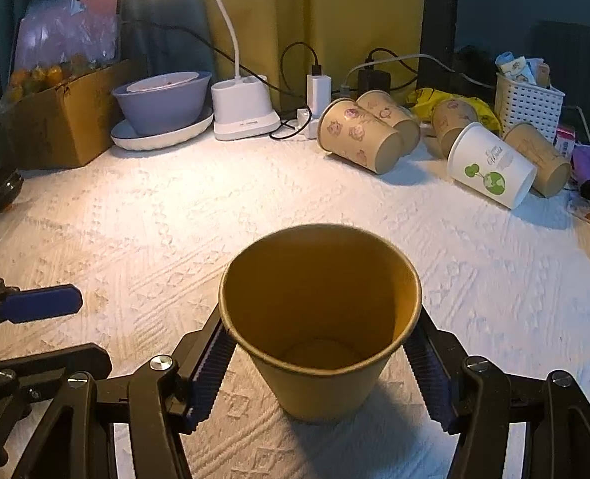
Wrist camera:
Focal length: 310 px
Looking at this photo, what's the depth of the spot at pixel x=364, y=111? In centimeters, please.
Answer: 32.6 cm
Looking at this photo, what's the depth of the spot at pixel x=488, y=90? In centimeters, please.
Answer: 42.5 cm
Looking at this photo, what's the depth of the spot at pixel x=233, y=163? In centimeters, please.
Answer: 37.0 cm
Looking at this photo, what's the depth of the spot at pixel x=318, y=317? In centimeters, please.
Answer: 15.3 cm
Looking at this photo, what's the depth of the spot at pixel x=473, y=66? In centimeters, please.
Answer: 43.4 cm
